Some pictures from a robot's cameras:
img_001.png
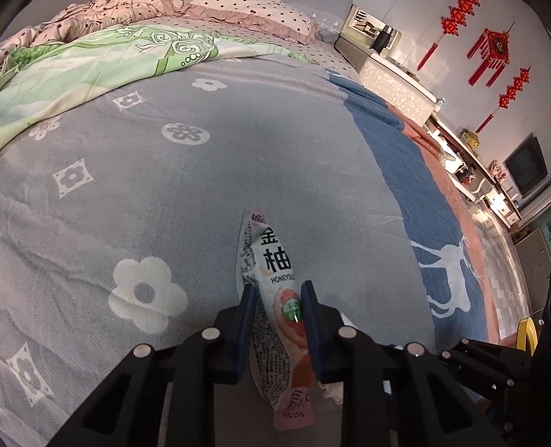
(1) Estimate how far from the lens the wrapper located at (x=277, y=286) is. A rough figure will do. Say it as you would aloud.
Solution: Twelve centimetres
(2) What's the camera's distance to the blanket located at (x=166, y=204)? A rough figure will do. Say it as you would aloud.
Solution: Fourteen centimetres
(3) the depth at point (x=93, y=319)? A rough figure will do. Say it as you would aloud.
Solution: Nine centimetres
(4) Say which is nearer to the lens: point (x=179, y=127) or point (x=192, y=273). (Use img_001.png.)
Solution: Point (x=192, y=273)
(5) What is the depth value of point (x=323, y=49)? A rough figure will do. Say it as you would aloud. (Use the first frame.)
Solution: Ninety-five centimetres
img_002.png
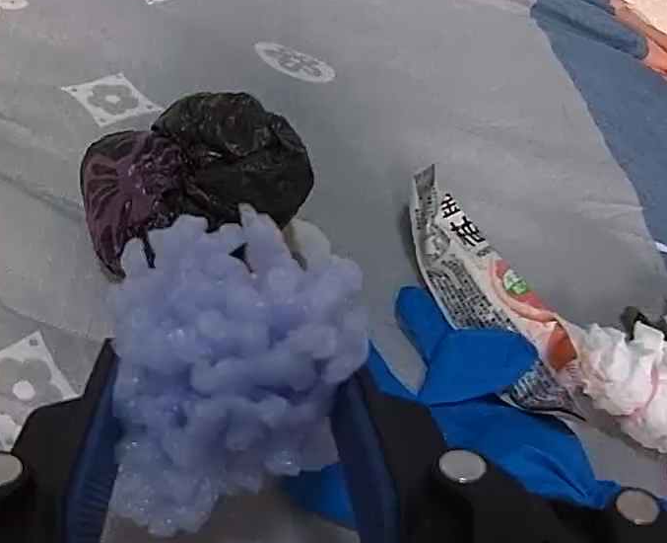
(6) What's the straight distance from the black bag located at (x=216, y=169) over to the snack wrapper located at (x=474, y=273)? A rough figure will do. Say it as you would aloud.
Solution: Eleven centimetres
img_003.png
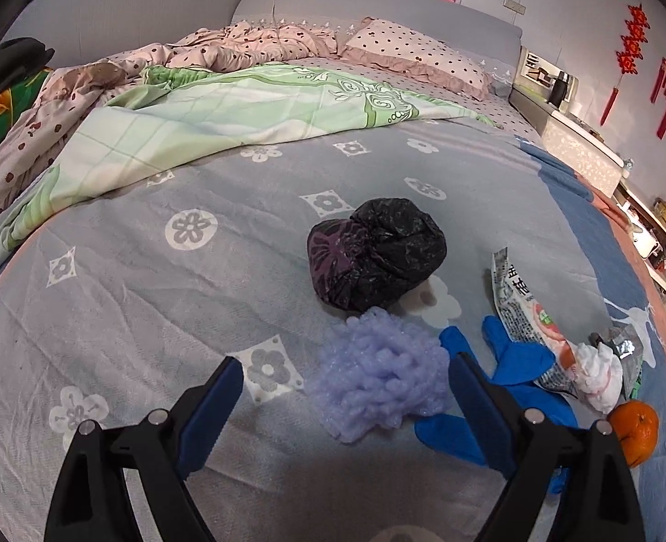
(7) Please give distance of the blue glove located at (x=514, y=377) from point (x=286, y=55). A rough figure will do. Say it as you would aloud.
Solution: One hundred forty-two centimetres
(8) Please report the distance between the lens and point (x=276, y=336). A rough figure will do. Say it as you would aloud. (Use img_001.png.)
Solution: Eleven centimetres
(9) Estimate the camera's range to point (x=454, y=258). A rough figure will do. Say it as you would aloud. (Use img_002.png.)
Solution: Twenty-five centimetres
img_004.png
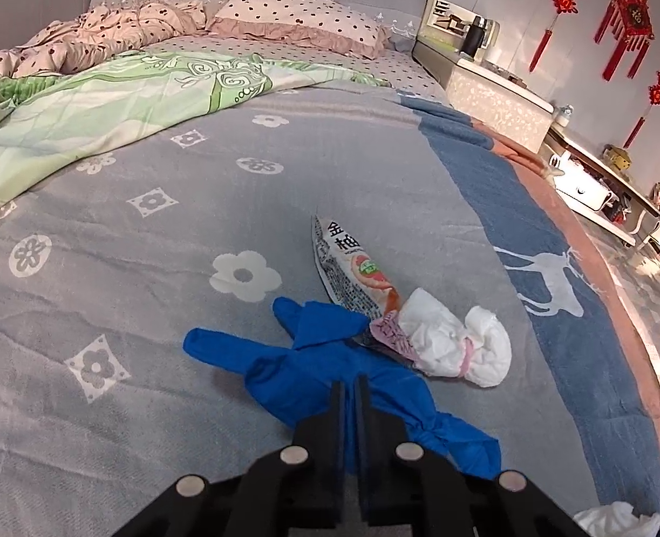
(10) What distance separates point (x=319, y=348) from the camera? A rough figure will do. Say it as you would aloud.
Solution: Sixteen centimetres
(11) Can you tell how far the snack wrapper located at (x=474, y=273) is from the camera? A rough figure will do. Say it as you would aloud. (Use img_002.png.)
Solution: Twenty-four centimetres
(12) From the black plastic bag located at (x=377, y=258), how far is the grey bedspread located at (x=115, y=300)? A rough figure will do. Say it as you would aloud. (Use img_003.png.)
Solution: Eighteen centimetres
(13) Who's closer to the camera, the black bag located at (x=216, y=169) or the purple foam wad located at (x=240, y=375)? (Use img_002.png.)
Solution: The purple foam wad
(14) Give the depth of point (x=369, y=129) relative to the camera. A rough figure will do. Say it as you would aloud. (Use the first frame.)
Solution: Thirty-one centimetres
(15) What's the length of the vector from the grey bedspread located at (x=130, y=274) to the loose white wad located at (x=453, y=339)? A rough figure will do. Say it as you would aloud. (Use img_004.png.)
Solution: Twenty-one centimetres
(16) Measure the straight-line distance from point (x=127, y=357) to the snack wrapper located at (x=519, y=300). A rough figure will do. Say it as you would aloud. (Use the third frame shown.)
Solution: Twenty-six centimetres
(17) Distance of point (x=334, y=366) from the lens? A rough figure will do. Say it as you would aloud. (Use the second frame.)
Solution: Ten centimetres
